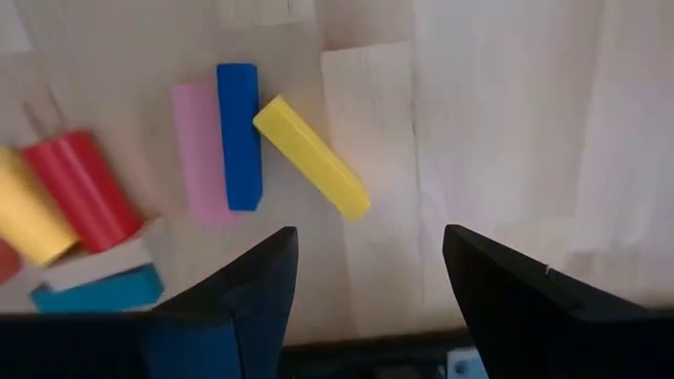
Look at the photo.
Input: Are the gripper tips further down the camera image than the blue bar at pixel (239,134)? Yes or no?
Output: Yes.
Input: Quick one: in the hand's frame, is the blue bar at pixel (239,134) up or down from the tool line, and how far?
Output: The up/down offset of the blue bar at pixel (239,134) from the tool axis, in the end effector's frame, is 2.2 centimeters up.
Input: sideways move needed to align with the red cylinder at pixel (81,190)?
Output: Roughly 13.8 centimeters to the left for the red cylinder at pixel (81,190).
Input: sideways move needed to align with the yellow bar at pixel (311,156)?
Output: Roughly 2.2 centimeters to the left for the yellow bar at pixel (311,156).
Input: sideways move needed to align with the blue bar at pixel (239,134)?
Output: Roughly 5.7 centimeters to the left for the blue bar at pixel (239,134).
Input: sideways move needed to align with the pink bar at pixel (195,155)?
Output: Roughly 8.5 centimeters to the left for the pink bar at pixel (195,155).
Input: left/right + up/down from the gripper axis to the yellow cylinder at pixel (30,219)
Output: To line the gripper up with the yellow cylinder at pixel (30,219) in its own frame, it should move 16.7 centimeters to the left and 2.0 centimeters down.
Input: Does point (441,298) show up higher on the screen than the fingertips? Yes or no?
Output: No.
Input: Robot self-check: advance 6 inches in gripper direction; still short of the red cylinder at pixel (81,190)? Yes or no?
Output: No.
